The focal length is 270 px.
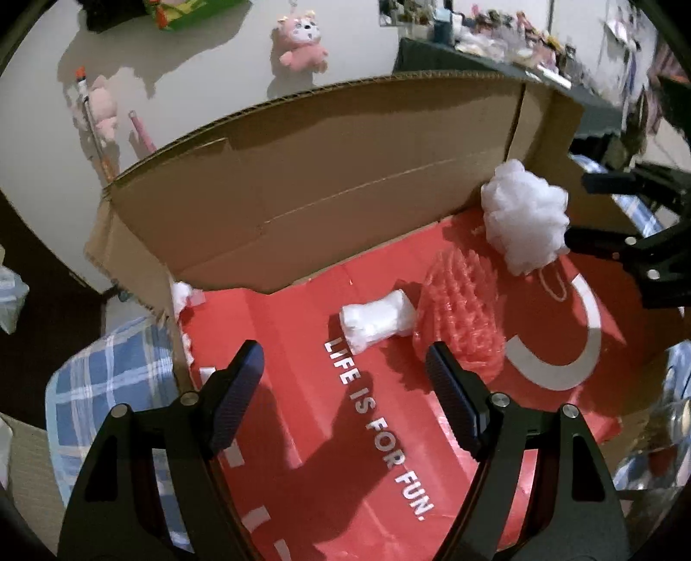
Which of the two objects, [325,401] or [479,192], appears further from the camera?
[479,192]

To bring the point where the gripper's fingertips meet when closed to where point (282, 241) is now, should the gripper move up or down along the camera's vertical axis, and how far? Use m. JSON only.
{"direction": "up", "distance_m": 0.057}

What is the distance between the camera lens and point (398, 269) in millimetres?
204

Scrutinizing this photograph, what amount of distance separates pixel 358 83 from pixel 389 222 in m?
0.114

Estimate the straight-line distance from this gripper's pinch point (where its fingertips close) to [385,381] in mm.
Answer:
54

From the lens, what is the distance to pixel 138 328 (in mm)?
195

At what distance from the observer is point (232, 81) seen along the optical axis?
27.15 inches

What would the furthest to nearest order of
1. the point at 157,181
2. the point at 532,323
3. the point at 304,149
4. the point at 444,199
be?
the point at 444,199
the point at 532,323
the point at 304,149
the point at 157,181

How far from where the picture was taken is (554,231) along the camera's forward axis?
15.4 cm

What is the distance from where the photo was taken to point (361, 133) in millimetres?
128

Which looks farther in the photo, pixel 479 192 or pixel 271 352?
pixel 479 192

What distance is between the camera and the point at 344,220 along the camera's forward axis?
6.96 inches

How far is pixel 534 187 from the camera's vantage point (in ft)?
0.500

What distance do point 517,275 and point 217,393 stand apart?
226 mm

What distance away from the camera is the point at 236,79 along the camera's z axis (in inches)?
27.18

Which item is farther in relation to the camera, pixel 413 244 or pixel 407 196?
pixel 413 244

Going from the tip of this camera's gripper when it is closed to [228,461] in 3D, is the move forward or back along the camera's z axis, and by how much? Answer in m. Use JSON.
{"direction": "back", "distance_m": 0.027}

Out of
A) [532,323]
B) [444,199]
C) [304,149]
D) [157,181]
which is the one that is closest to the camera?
[157,181]

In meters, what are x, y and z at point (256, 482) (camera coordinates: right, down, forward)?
(-0.046, 0.110, 0.104)

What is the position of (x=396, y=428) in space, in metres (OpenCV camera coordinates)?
(0.033, 0.096, 0.145)

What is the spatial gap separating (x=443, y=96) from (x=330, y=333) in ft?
0.564

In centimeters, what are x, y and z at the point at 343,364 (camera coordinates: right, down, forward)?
(0.1, 5.9, 17.0)

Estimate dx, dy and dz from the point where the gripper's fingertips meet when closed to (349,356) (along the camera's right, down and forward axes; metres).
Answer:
(0.005, 0.020, 0.042)

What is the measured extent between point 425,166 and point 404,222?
0.054 metres

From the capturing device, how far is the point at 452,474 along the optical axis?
0.123m

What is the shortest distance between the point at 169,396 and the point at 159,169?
0.168 m

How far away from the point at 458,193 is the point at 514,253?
0.070 metres
